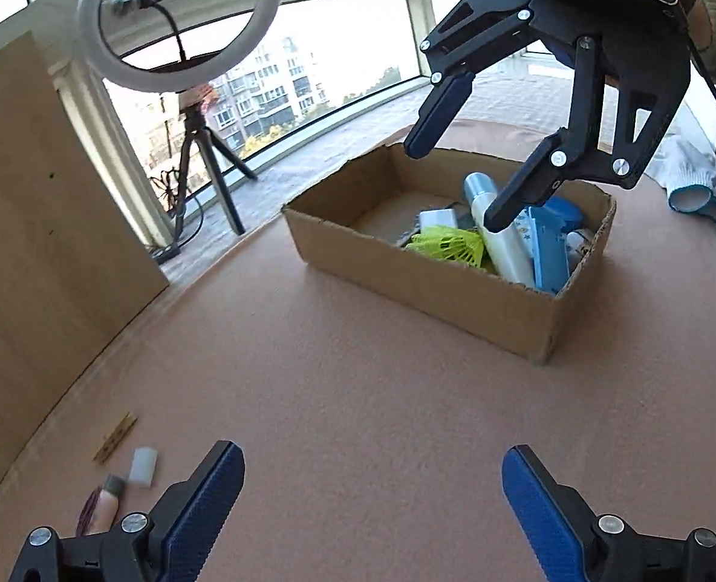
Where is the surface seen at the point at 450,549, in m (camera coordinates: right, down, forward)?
(0.048, 0.133, 0.155)

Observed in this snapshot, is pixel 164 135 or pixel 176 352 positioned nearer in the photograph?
pixel 176 352

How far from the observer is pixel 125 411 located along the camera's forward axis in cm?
28.4

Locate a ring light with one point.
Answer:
(178, 7)

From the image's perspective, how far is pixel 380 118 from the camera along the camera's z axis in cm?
75.6

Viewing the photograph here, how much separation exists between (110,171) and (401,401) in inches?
19.35

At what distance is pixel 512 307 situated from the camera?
20.8cm

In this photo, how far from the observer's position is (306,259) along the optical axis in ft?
1.191

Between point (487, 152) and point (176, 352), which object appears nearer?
point (176, 352)

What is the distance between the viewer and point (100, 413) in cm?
29.1

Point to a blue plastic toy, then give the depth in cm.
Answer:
(552,243), 24.2 cm

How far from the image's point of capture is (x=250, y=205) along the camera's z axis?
1.765 feet

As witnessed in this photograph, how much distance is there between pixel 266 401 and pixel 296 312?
3.56 inches

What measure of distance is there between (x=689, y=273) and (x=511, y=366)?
225 millimetres

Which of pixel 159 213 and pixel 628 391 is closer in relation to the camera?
pixel 628 391

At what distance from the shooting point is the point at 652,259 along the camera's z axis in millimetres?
274

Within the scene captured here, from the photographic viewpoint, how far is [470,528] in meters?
0.161

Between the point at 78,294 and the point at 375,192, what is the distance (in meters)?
0.366

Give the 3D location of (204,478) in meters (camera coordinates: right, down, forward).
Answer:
(-0.039, 0.046, 0.080)

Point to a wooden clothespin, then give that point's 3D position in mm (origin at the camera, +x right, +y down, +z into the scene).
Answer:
(116, 435), at (-215, 118, 258)

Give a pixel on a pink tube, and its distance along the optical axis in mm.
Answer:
[104,506], 199 mm

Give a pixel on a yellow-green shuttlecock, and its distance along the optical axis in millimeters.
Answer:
(447,245), 272 millimeters

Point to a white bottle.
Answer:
[499,231]
